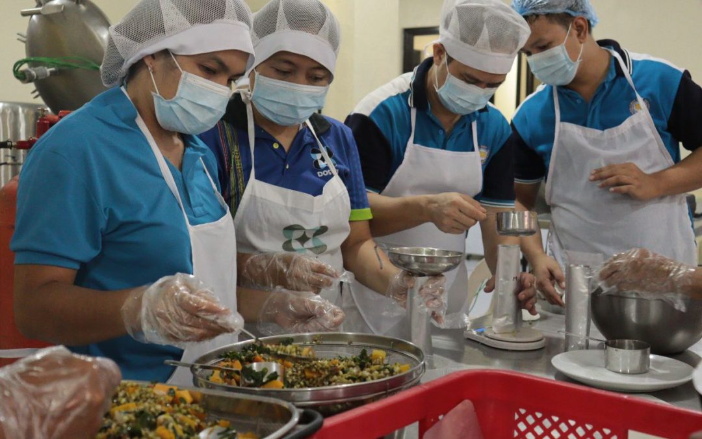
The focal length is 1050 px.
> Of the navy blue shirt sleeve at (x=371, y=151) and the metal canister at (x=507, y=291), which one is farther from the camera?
navy blue shirt sleeve
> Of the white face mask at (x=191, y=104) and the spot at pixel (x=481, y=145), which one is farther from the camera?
spot at pixel (x=481, y=145)
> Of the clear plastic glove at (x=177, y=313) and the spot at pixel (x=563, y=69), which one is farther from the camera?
spot at pixel (x=563, y=69)
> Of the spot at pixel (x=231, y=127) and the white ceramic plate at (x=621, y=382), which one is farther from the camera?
spot at pixel (x=231, y=127)
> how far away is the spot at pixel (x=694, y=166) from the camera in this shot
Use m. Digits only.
2.50
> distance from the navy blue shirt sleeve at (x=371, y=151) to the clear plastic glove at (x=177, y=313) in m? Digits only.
0.99
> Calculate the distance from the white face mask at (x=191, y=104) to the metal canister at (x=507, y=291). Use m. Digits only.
0.71
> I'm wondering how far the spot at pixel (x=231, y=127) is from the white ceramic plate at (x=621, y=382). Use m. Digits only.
0.92
